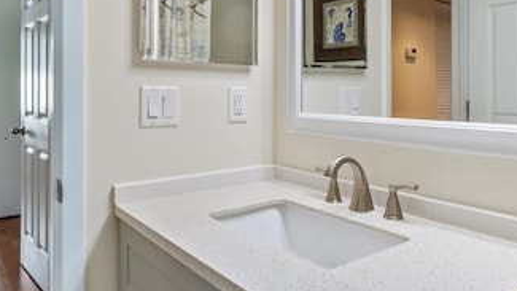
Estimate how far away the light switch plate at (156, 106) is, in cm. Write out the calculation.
Endpoints: (159, 86), (159, 127)
Physical size ≈ 12.4 cm
Size in the image = 127 - 86 = 41 px
Focal length ≈ 430 px
Distance from the camera = focal length × physical size / size in the image = 430 × 12.4 / 41 = 130.0 cm
